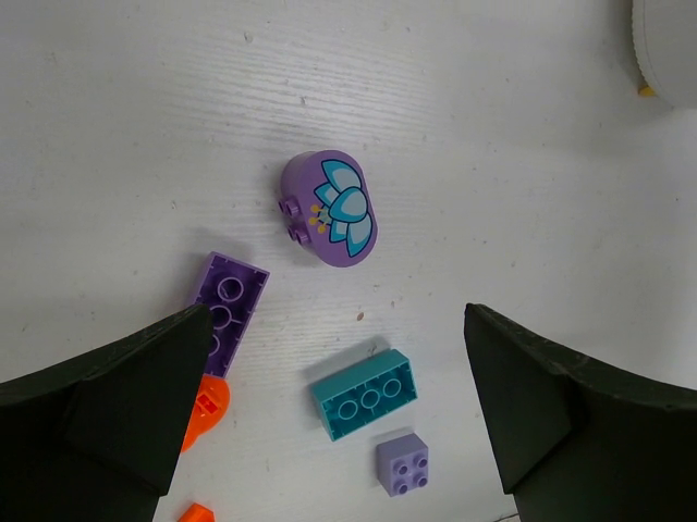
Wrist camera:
Based on this wrist cam shot, is the small purple brick at column 403, row 457 left of where the TCP is now? Reply YES or NO.
NO

camera to the small purple brick at column 403, row 457 distance pls
[cm] Roughly is fine.
30

how much left or right till im lined up with the small teal brick at column 356, row 396
[cm] Roughly is fine. Positive means right.
+1

